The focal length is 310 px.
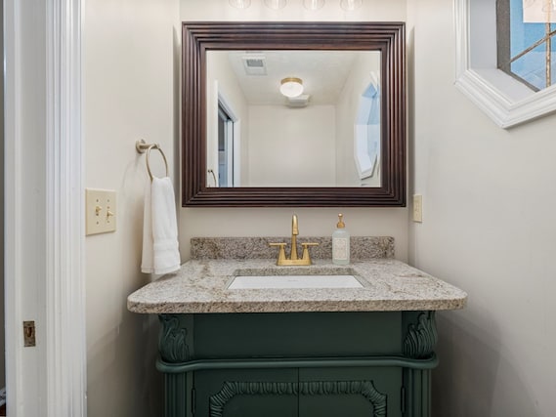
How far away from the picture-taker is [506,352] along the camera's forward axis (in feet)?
2.59

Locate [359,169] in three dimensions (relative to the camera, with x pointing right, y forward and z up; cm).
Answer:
(36, 139, 17)

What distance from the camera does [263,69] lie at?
4.61 ft

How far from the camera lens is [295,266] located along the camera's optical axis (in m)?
1.24

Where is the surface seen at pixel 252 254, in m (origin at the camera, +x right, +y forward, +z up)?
(-0.11, 1.39, -0.20)

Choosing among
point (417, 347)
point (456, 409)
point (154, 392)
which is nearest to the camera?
point (417, 347)

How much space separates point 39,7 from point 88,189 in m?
0.40

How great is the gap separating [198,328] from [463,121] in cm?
101

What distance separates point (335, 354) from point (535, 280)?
519 mm

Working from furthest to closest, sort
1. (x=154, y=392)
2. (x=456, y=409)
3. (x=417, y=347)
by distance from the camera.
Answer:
(x=154, y=392)
(x=456, y=409)
(x=417, y=347)

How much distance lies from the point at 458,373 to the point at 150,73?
1.51m

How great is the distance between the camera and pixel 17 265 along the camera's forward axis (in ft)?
2.23

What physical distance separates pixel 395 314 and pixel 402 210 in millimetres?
666

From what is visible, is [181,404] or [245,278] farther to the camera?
[245,278]

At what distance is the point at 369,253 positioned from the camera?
1384 millimetres

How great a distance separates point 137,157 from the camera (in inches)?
42.2

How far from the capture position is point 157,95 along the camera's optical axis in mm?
1251

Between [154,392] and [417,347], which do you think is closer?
[417,347]

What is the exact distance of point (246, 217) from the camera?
4.66ft

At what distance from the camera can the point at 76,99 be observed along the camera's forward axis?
2.43 ft

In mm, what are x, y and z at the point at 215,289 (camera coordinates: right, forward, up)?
(-178, 907, -233)

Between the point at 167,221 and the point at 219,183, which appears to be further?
the point at 219,183

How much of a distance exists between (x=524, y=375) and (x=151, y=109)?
1.39m
